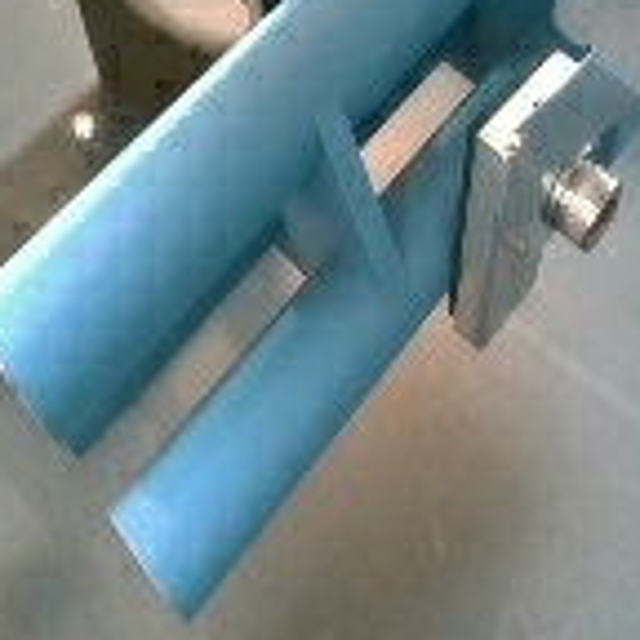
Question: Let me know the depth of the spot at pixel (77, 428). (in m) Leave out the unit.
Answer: 0.106

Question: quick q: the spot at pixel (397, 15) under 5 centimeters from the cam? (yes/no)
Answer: no

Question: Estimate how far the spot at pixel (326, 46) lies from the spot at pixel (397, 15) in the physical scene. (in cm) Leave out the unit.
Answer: 1.4

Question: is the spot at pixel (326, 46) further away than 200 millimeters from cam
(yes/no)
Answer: no

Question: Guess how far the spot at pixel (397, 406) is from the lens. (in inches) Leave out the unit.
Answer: 10.1

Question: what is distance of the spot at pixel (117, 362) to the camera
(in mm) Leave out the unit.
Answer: 105

